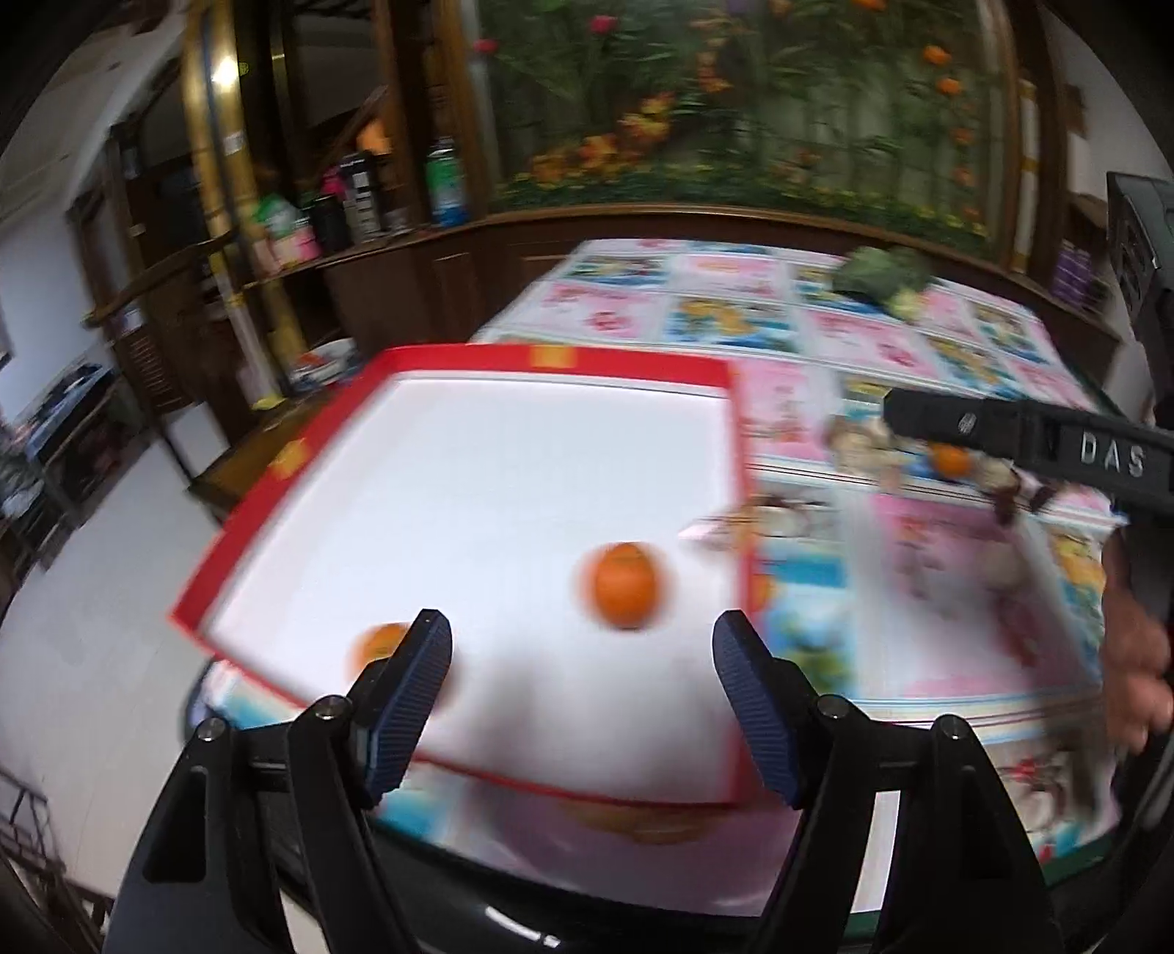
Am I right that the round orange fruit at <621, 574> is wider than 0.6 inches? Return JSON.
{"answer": true}
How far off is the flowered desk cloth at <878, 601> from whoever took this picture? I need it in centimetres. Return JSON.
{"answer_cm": 17.1}
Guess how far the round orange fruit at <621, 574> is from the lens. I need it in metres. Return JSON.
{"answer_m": 0.157}
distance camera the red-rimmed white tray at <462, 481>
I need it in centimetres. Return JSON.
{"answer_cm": 24.0}
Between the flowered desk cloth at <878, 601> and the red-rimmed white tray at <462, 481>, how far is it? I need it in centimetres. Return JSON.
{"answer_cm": 22.0}
